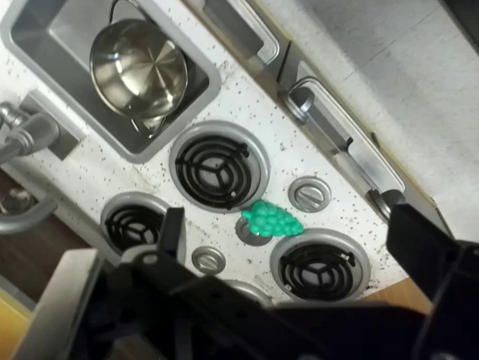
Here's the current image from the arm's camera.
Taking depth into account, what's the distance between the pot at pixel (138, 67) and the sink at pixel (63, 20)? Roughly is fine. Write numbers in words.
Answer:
Fourteen centimetres.
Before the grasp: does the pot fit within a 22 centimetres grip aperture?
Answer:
Yes.
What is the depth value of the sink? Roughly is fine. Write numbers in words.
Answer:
Fifty-two centimetres.
